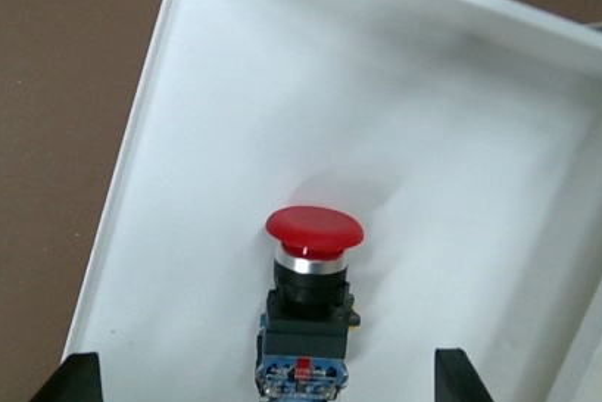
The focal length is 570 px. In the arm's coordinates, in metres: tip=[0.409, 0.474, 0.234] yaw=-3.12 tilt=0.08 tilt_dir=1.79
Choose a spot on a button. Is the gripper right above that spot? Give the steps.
Button: pixel (309, 307)
Spot straight below the gripper: (273, 277)
Gap right in the image ~ 0.014 m
Gap up in the image ~ -0.010 m
Image right, in the arm's axes = (cos(yaw), sin(yaw)) = (cos(-3.12), sin(-3.12)) = (-1.000, -0.022)
Image up, in the arm's axes = (-sin(yaw), cos(yaw)) = (0.022, -1.000)
Move = gap right * image right + gap up * image up = 0.014 * (-1.000, -0.022) + (-0.010) * (0.022, -1.000) = (-0.014, 0.010) m
Goal = tip + move = (0.409, 0.474) + (-0.014, 0.010) = (0.395, 0.484) m
Distance to move = sqrt((-0.014)**2 + 0.010**2) = 0.017 m
Lined up (within 0.02 m)? 0.017 < 0.02, so yes
